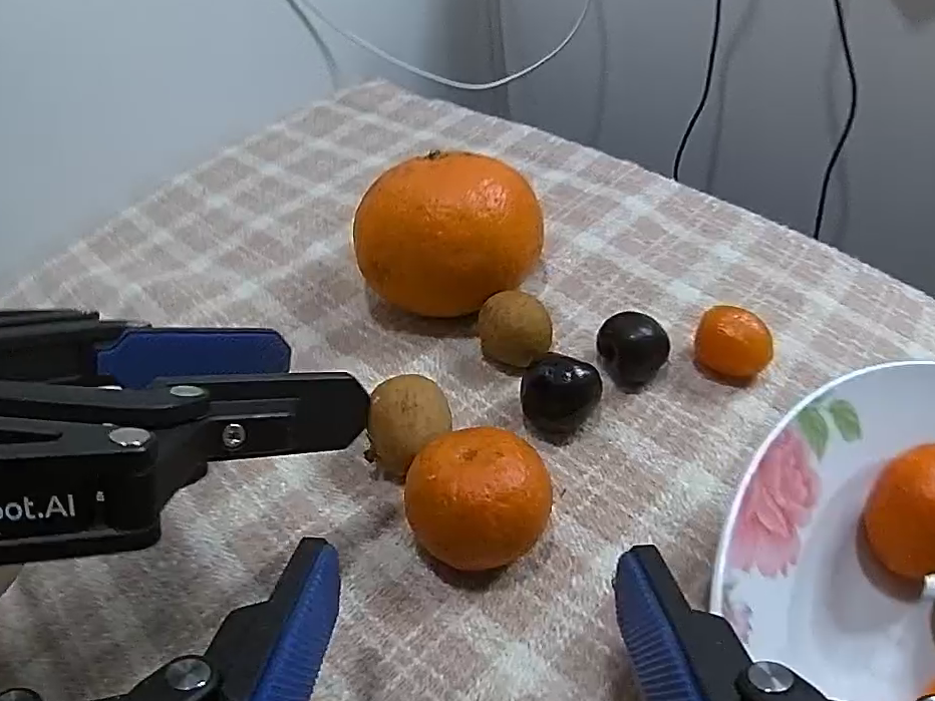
**Question:** how far is the mandarin at (x=478, y=496) from the flowered plate at (x=788, y=507) in real life
A. 28 cm
B. 15 cm
C. 8 cm
**Answer:** C. 8 cm

**Question:** the mandarin at (x=478, y=496) how wide
A. 4 cm
B. 8 cm
**Answer:** A. 4 cm

